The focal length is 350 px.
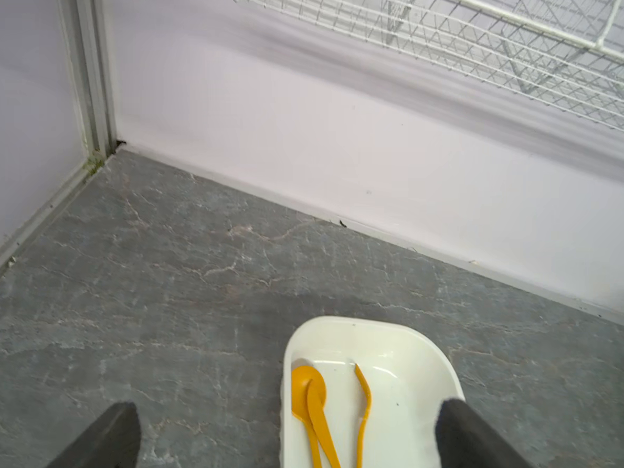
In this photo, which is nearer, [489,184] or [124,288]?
[124,288]

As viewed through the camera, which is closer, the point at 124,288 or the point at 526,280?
the point at 124,288

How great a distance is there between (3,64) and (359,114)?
0.384 m

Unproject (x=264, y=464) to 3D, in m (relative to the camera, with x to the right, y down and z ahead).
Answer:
(-0.042, 0.184, 0.306)

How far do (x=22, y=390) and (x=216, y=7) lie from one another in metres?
0.401

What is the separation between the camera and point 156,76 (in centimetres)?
44.4

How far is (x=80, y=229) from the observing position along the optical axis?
15.34 inches

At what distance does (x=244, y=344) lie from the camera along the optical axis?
366 mm

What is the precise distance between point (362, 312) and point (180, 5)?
397 mm

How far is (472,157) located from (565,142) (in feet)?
0.323

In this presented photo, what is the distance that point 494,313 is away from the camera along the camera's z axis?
1.649 feet

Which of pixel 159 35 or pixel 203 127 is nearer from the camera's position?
pixel 159 35

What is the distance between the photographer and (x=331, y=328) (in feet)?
1.129

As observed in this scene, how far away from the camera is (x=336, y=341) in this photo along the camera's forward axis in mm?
359

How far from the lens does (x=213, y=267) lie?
41.3 centimetres

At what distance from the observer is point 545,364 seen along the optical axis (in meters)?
0.473

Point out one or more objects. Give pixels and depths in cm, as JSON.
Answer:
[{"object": "tub", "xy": [370, 330], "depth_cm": 35.2}]

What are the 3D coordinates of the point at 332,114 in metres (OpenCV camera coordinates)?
(0.024, -0.143, 0.452)
